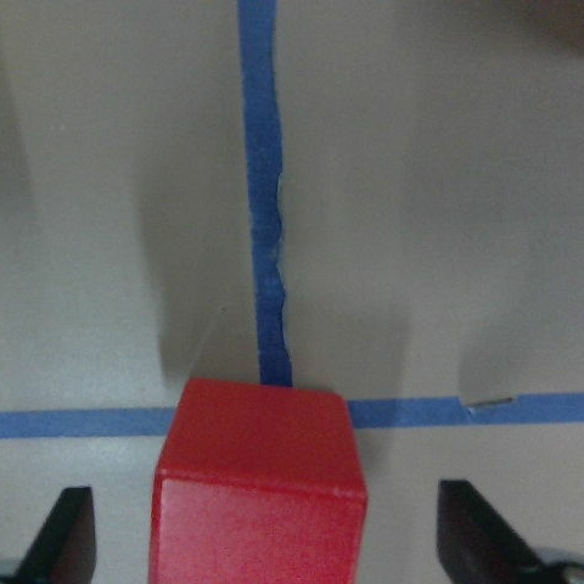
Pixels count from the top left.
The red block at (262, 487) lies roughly 3 cm from the fingertips.
